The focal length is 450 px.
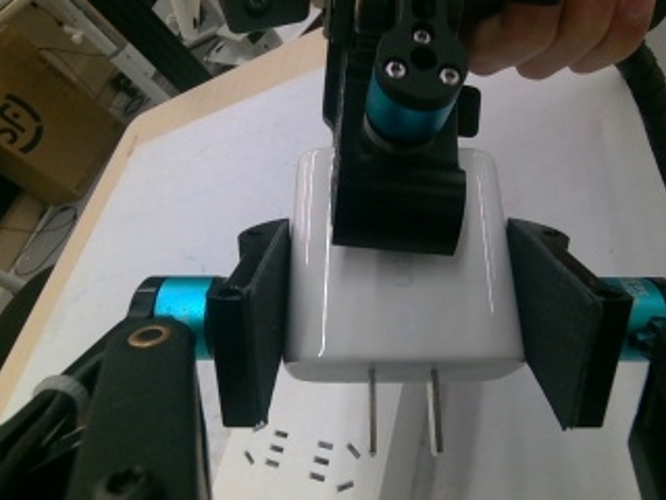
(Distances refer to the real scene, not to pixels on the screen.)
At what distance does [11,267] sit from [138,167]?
225.1cm

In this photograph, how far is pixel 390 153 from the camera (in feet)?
0.295

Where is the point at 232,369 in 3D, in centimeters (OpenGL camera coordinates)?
(-1.6, -1.9, -7.3)

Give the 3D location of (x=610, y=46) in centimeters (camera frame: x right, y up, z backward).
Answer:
(10.4, 7.6, -16.1)

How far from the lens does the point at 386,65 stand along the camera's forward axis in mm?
85

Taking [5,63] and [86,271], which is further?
[5,63]

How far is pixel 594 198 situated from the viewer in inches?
8.81

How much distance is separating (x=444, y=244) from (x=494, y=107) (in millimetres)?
242

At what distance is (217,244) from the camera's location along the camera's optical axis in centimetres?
37.1

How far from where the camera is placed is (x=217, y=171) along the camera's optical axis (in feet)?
1.427

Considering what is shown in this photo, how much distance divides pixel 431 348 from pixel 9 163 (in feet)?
9.056

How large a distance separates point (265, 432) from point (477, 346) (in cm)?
16.2

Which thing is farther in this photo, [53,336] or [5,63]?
[5,63]

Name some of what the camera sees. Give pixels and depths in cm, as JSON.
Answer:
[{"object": "white power strip", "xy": [313, 463], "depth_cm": 19.5}]

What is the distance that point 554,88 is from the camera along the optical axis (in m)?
0.276

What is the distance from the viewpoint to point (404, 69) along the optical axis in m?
0.085

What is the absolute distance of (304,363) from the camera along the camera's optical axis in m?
0.084

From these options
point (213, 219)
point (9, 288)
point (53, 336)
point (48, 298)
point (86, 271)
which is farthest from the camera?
point (9, 288)
